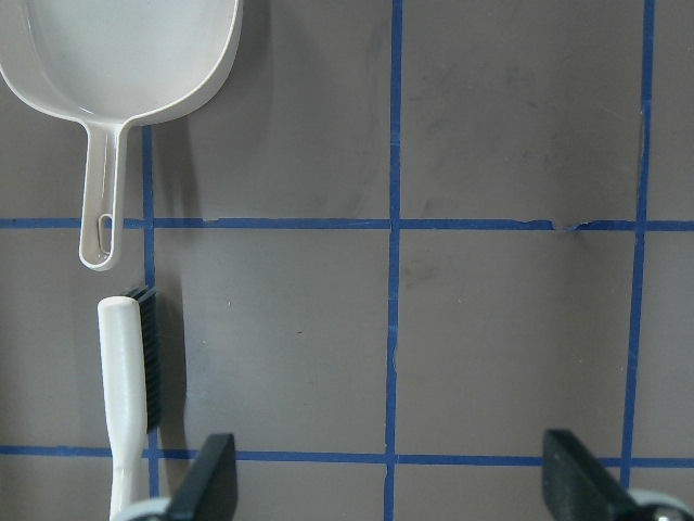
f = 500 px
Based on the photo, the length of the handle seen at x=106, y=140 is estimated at 13 centimetres.
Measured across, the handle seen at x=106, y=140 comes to 3 centimetres.
